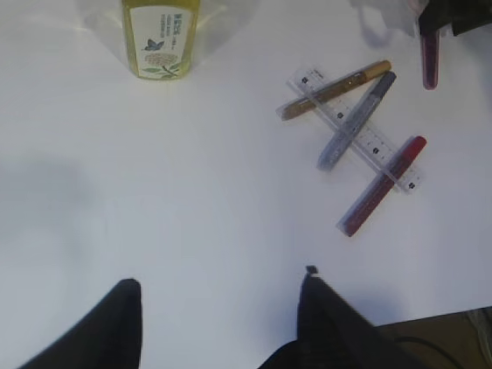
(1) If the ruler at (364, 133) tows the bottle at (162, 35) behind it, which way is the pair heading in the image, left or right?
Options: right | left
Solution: right
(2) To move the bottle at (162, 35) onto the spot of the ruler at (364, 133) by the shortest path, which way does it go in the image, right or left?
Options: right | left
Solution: right
